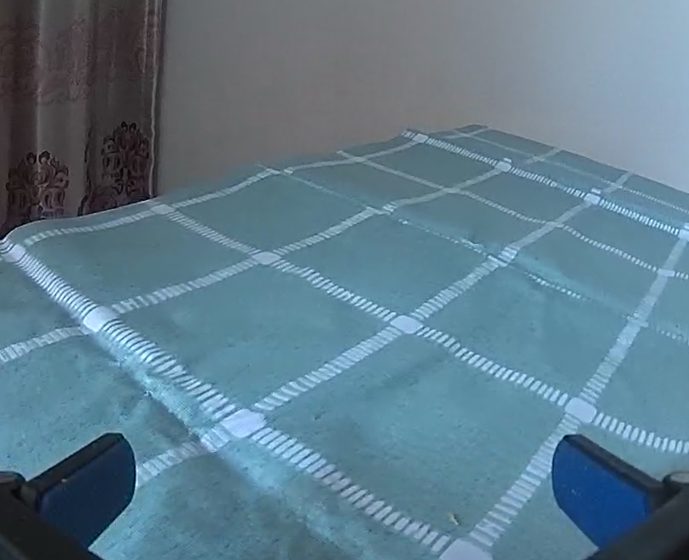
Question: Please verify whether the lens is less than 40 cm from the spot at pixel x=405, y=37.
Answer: No.

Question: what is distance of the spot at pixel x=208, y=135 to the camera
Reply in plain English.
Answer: Around 103.6 cm.

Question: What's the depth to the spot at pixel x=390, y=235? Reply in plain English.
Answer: The spot at pixel x=390, y=235 sits about 38.3 cm away.

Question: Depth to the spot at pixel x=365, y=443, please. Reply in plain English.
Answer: The spot at pixel x=365, y=443 sits about 21.6 cm away.

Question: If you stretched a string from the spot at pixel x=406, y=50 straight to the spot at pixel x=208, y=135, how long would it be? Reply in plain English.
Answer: 36.8 cm or so.

